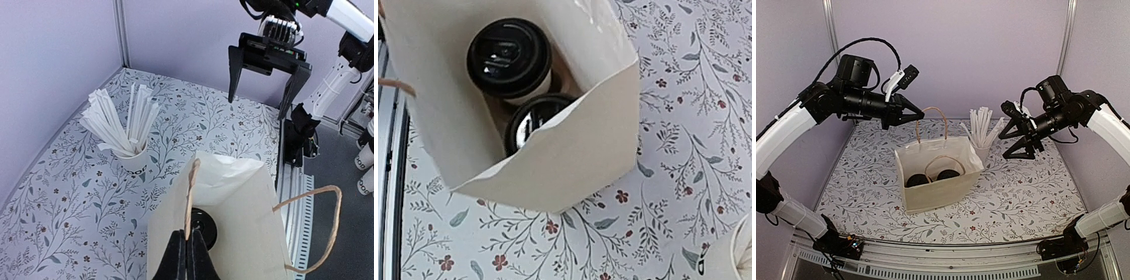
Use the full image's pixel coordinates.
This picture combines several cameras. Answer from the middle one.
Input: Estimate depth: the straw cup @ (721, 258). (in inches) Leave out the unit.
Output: 12.3
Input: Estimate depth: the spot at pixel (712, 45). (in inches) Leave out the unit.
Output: 22.4
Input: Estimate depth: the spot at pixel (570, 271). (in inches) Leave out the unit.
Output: 14.9
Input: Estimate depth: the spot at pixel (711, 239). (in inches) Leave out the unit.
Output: 16.1
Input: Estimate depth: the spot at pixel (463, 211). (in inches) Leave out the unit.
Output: 15.7
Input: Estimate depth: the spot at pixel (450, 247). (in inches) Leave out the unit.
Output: 14.8
